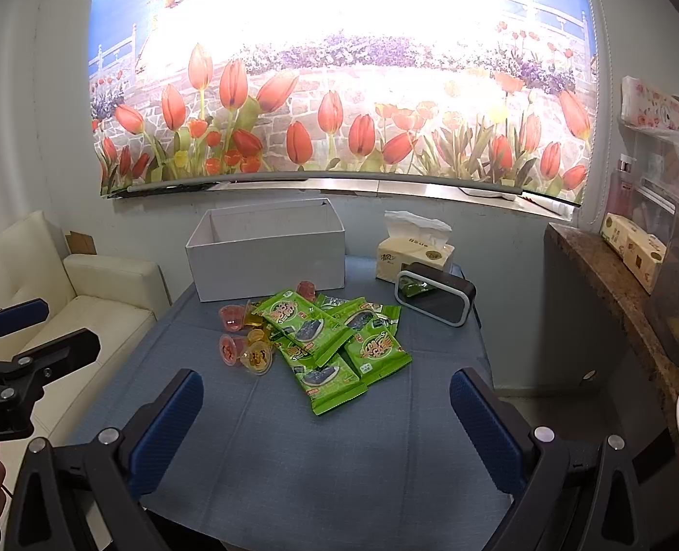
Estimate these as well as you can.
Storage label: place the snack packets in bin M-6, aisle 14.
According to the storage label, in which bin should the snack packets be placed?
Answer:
The snack packets should be placed in bin M-6.
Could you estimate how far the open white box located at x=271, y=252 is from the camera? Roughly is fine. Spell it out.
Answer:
fifty-one centimetres
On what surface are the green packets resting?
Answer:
A table with a blue-grey cloth
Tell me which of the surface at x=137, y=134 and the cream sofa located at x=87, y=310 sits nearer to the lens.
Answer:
the surface at x=137, y=134
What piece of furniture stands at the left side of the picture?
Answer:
A cream sofa
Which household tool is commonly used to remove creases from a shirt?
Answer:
A clothes iron
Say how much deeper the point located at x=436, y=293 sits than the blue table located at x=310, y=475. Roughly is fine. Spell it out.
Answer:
twenty-one centimetres
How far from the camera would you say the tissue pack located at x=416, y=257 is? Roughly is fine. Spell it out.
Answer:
fifty-four centimetres
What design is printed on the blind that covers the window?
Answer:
The blind is printed with a garden scene featuring red tulips.
